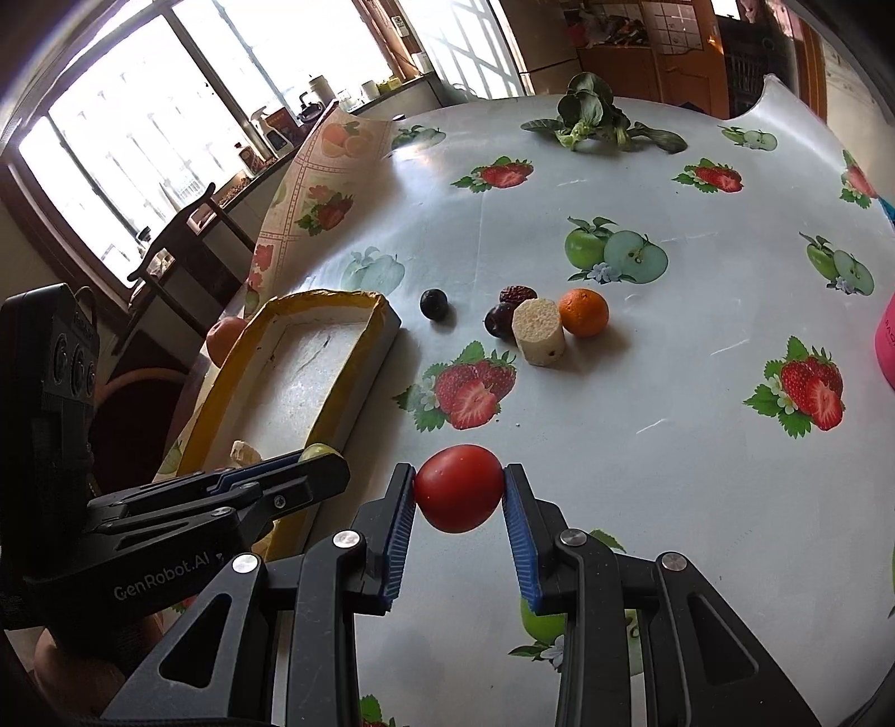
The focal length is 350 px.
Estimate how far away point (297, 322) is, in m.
0.375
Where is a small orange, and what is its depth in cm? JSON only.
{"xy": [582, 308], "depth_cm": 21.8}
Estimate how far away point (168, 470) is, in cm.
30.0
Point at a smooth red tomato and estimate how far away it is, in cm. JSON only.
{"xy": [458, 488], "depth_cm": 10.9}
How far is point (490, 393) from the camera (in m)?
0.241
